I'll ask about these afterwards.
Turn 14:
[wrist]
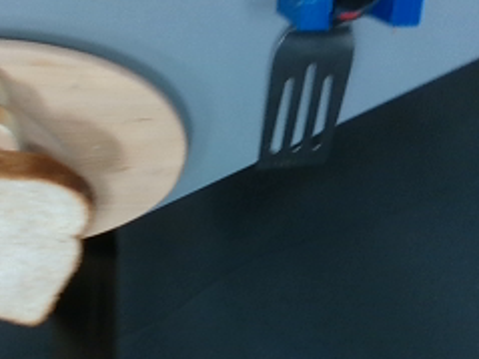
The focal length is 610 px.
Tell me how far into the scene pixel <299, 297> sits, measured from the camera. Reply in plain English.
About 0.452 m.
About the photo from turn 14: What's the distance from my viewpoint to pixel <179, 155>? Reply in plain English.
0.311 m, roughly.
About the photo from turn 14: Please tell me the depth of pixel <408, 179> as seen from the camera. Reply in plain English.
Roughly 0.490 m.
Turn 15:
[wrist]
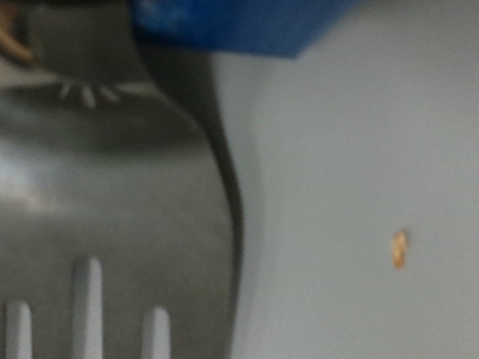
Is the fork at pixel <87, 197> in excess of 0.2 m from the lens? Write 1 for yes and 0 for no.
0
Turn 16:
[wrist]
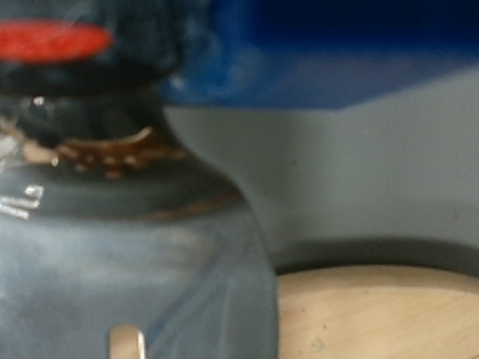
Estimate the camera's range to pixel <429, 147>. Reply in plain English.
0.134 m, roughly.
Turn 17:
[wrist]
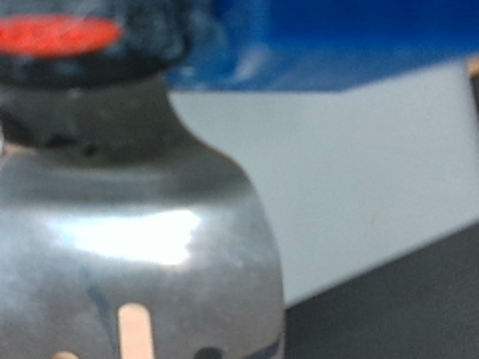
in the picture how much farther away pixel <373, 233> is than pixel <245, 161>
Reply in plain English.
Something like 0.059 m.
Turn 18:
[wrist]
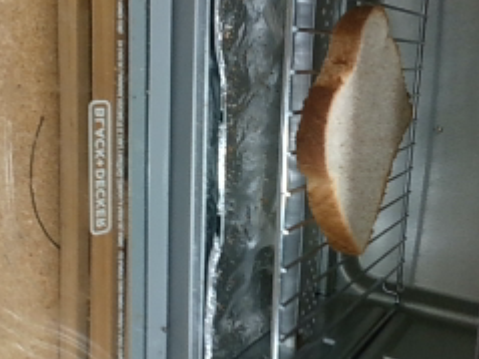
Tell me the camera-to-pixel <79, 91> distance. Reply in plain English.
Pixel <79, 91> sits about 0.318 m away.
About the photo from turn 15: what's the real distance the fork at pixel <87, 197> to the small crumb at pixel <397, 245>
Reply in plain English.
Just about 0.046 m.
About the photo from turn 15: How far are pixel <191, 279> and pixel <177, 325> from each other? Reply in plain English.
roughly 0.008 m
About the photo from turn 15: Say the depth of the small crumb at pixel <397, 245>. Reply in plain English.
Depth: 0.093 m.
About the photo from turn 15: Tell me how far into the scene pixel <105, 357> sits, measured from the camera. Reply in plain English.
That's 0.093 m.
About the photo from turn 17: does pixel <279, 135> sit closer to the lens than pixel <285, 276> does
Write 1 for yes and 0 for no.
1
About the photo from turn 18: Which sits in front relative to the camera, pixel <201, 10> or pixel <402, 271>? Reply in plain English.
Pixel <201, 10> is in front.
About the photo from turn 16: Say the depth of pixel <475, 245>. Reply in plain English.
0.146 m or so.
